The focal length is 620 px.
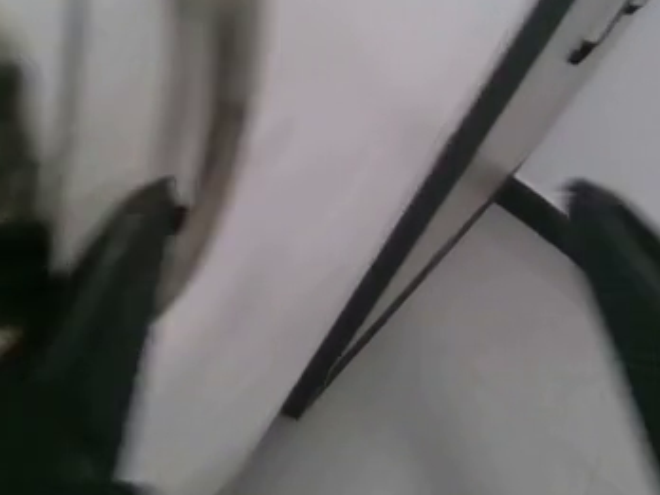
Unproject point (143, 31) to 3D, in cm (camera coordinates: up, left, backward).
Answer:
(4.6, 4.0, -12.8)

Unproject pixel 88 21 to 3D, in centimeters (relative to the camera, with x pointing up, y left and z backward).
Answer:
(4.2, 4.6, -11.4)

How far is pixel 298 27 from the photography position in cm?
18.9

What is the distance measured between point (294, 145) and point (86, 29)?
13.8cm

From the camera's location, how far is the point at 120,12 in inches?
4.69

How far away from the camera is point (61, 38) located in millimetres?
111

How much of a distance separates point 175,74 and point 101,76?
0.079 ft

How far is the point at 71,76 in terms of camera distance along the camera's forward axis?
118 mm

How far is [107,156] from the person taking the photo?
0.471ft

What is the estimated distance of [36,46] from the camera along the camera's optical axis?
0.350 ft

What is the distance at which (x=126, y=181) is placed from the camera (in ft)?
0.510

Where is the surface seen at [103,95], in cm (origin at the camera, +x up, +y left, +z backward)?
(3.2, 4.9, -13.0)

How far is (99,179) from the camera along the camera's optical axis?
146mm

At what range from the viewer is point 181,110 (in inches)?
6.21
